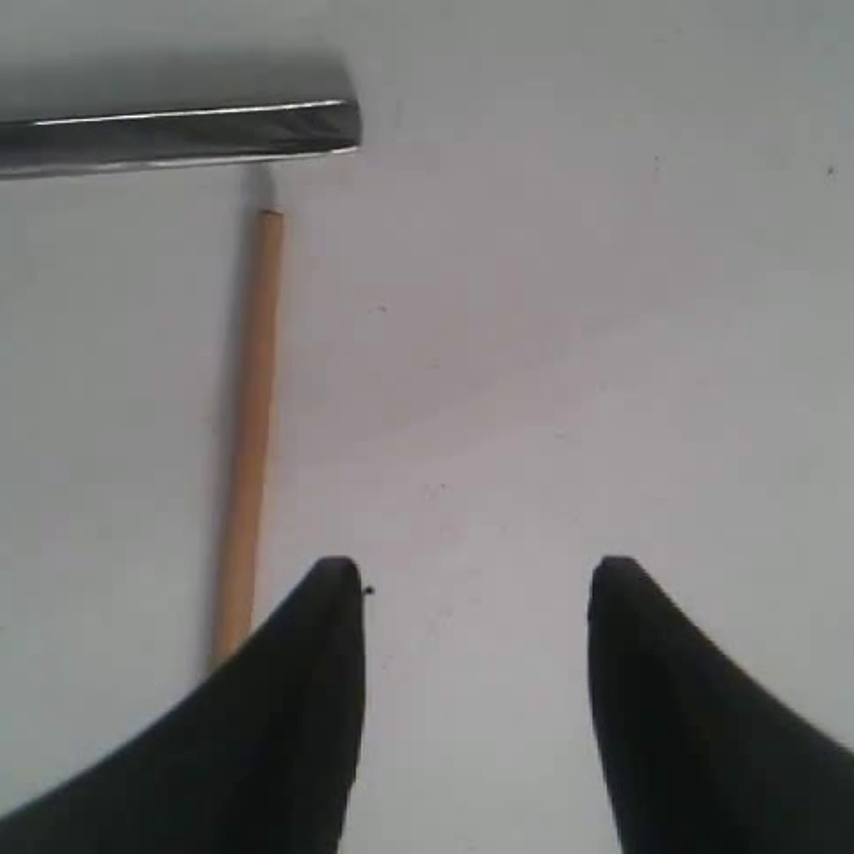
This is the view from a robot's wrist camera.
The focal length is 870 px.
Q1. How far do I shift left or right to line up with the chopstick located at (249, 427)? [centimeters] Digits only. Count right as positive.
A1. -4.4

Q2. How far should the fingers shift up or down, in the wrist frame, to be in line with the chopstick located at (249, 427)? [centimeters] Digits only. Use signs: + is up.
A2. 0.4

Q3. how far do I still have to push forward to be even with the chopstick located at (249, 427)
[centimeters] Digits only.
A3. 5.8

